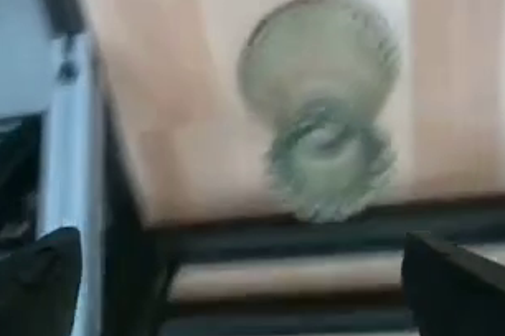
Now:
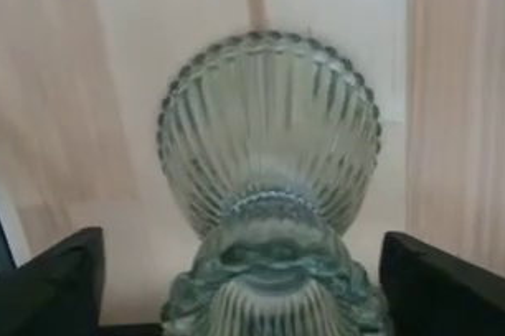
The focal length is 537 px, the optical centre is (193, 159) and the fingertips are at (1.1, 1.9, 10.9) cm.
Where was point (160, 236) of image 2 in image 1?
[236, 147]
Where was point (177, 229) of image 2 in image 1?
[249, 140]
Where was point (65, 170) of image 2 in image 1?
[172, 103]
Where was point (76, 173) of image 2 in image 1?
[180, 105]
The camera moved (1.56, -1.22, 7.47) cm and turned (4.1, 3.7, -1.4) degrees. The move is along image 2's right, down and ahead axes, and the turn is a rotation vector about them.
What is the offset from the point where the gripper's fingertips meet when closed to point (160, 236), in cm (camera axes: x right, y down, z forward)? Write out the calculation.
Match in image 1: (236, 147)
Lens distortion: small
With the camera's turn undone = (236, 147) rotated by (-4.1, -3.7, 1.4) degrees = (201, 186)
Parallax in y = 186 - 236 = -50 px
Pixels from centre = 186 - 159 = 27 px
Depth = (focal length * move down - pixels from centre * move ahead) / parallax = (537 * (-1.22) - 27 * 7.47) / (-50) = (-655.14 - 201.69) / (-50) = -856.83 / (-50) = 17.1 cm
Right of the camera = (x - centre x) * depth / focal length = (160 - 193) * 17.1 / 537 = -1.1 cm
Down from the camera = (y - centre y) * depth / focal length = (236 - 159) * 17.1 / 537 = 2.5 cm
Offset = (right, down, depth) - fingertips = (-1.1, 2.5, 17.1) - (1.1, 1.9, 10.9) = (-2.2, 0.6, 6.2) cm
Would the fingertips close on that exact spot? no
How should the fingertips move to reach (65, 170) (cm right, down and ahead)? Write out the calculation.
Match in image 1: (172, 103)
Lens distortion: small
With the camera's turn undone = (172, 103) rotated by (-4.1, -3.7, 1.4) degrees = (138, 141)
Parallax in x = 138 - 65 = 73 px
Pixels from centre = 138 - 193 = -55 px
Depth = (focal length * move right - pixels from centre * move ahead) / parallax = (537 * 1.56 - (-55) * 7.47) / 73 = (837.72 - (-410.85)) / 73 = 1248.57 / 73 = 17.1 cm
Right of the camera = (x - centre x) * depth / focal length = (65 - 193) * 17.1 / 537 = -4.1 cm
Down from the camera = (y - centre y) * depth / focal length = (170 - 159) * 17.1 / 537 = 0.4 cm
Offset = (right, down, depth) - fingertips = (-4.1, 0.4, 17.1) - (1.1, 1.9, 10.9) = (-5.2, -1.5, 6.2) cm
Would the fingertips close on that exact spot? no
